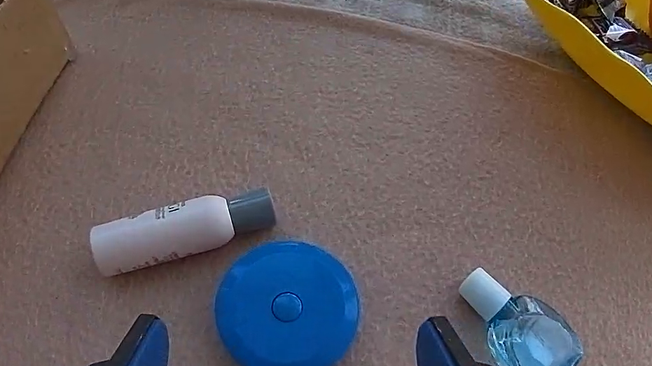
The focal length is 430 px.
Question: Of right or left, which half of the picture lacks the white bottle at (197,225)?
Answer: right

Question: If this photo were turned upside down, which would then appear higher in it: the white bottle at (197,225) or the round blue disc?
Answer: the round blue disc

